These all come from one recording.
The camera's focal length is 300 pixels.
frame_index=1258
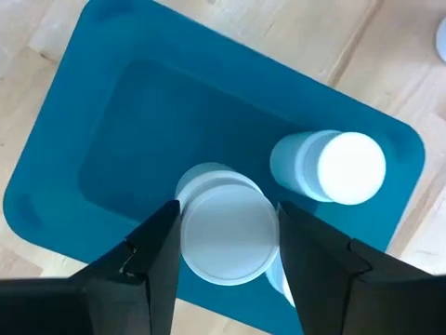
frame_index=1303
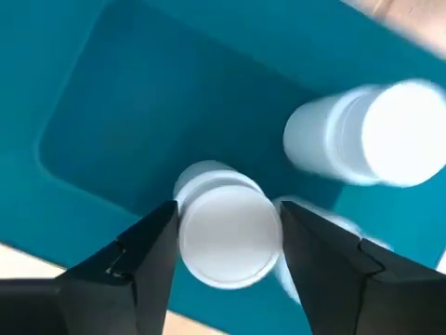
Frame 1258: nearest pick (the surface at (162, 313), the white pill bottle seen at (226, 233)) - The surface at (162, 313)
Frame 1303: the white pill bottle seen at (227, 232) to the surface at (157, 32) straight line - 4.5in
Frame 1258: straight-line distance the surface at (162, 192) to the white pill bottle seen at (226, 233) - 4.7in
